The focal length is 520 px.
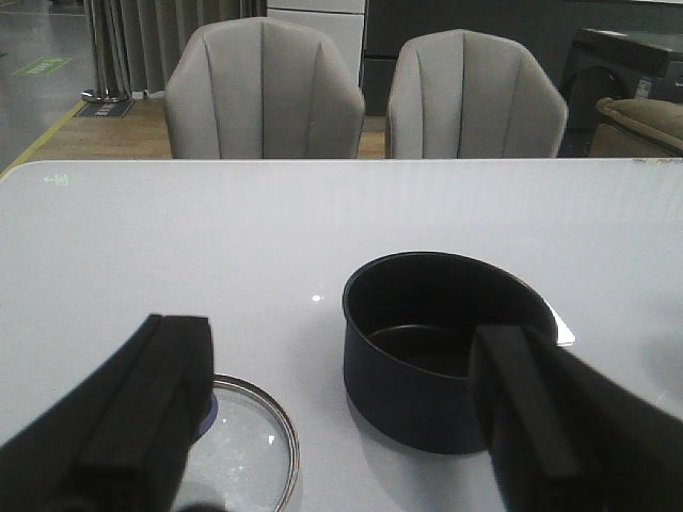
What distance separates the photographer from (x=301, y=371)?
46.8 cm

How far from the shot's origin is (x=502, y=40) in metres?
1.407

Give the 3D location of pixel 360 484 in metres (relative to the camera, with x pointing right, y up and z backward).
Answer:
(0.013, -0.179, -0.374)

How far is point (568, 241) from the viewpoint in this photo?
72.2 centimetres

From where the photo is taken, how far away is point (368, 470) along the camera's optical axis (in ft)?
1.260

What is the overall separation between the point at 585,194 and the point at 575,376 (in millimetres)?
861

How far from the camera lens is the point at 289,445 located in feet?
1.302

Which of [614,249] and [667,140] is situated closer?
[614,249]

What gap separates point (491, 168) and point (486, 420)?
88.8 cm

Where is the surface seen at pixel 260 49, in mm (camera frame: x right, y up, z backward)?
(-206, 463, -1331)

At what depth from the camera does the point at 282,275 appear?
1.968 feet

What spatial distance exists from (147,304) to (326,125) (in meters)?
0.870

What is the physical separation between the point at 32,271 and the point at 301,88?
0.889m

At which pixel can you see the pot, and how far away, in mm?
[448, 352], 502 mm

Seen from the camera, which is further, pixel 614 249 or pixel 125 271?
pixel 614 249

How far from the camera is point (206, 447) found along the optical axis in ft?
1.299

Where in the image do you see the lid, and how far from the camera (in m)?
(250, 448), 0.397 m

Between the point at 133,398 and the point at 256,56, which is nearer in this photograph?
the point at 133,398

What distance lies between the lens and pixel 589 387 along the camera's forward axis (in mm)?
84
